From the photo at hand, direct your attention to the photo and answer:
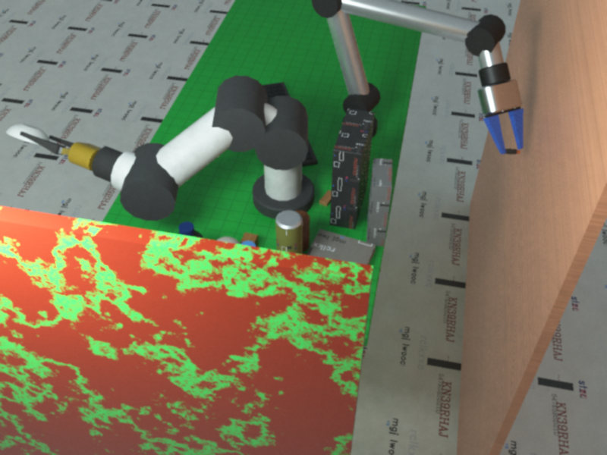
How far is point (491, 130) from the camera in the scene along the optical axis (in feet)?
5.016

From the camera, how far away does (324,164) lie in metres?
1.665

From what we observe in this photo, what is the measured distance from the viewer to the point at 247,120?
134.1 centimetres

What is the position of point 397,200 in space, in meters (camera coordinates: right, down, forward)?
(0.390, -0.112, 2.815)

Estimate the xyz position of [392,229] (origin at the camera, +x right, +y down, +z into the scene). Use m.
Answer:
(0.355, 0.008, 2.695)

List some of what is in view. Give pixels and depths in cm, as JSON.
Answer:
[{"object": "can", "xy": [289, 231], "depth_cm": 132.8}]

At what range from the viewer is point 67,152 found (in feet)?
4.513

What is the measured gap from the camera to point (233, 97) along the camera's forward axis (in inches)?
53.12

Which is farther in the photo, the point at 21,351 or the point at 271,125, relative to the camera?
the point at 271,125

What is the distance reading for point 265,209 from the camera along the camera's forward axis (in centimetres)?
151.3

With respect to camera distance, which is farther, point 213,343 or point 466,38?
point 466,38

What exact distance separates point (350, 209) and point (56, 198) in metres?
1.759

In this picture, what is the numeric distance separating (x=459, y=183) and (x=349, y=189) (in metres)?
1.579

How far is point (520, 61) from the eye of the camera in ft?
6.444

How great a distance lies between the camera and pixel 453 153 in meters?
3.036

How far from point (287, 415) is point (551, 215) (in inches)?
26.23

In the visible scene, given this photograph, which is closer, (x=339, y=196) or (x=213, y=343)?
(x=213, y=343)

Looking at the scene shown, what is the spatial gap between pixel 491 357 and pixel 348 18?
2.904ft
